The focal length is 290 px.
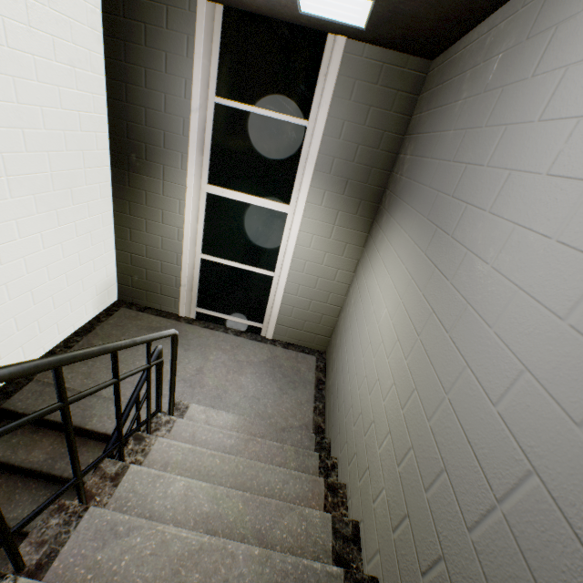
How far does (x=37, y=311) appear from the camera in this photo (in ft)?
9.18

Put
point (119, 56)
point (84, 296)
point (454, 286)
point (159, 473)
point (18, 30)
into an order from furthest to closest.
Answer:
point (84, 296)
point (119, 56)
point (18, 30)
point (159, 473)
point (454, 286)

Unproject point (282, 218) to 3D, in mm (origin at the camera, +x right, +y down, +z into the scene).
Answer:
(-104, -883, 3512)

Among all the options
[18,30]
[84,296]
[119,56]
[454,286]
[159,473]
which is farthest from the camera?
[84,296]

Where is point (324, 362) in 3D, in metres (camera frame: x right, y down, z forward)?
(0.45, 0.95, 3.91)

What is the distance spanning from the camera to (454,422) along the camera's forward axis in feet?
3.57

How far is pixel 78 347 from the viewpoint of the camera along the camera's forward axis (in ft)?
10.4

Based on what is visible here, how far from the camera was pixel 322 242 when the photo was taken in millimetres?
3404

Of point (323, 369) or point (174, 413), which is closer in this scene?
point (174, 413)

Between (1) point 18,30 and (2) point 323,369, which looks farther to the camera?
(2) point 323,369

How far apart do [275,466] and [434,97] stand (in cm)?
297

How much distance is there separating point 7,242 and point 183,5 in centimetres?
252

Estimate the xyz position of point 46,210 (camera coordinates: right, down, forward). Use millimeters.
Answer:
(-2199, -725, 2621)

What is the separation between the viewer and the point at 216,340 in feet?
12.5

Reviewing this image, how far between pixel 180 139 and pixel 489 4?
269 centimetres

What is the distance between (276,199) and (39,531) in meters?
3.16

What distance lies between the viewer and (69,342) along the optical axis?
10.6 ft

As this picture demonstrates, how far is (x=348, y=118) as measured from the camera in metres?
2.82

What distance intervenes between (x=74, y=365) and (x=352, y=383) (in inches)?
109

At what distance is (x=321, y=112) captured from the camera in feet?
9.20

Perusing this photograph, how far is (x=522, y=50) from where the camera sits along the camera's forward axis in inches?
49.6

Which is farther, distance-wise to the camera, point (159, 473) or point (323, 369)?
point (323, 369)

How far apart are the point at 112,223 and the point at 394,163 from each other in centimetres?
332
